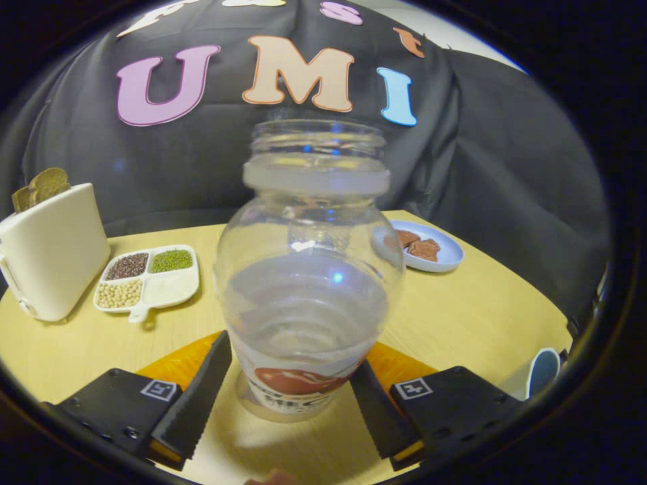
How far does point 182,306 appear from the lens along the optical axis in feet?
0.674

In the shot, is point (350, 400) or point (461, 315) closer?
point (350, 400)

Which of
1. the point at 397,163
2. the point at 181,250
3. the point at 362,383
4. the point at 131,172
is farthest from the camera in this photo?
the point at 397,163

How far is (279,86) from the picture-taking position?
433 mm

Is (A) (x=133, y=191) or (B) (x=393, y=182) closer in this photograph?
(A) (x=133, y=191)

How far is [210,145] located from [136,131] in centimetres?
21.8

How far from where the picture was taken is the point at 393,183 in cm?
73.6

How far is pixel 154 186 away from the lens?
41.8 centimetres

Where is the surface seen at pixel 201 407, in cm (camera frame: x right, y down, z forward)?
(-5.3, 8.9, 6.2)

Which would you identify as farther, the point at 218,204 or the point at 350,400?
the point at 218,204

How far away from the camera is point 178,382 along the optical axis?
0.218 feet

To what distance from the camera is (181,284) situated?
0.220 m

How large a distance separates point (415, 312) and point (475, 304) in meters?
0.129

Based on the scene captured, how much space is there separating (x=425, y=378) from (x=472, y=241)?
1.010 metres

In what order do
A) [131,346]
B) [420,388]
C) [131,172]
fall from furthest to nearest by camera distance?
1. [131,172]
2. [131,346]
3. [420,388]

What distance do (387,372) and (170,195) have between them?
59.2cm

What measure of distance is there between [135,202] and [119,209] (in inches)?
2.32

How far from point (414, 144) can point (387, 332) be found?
77.5cm

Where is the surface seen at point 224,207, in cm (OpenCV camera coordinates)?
(-25.6, -10.8, 53.2)

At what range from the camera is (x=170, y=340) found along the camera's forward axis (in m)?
0.155

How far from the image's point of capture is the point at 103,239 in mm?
226

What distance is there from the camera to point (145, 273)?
217 mm

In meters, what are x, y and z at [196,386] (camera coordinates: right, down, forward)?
(-0.055, 0.076, 0.067)
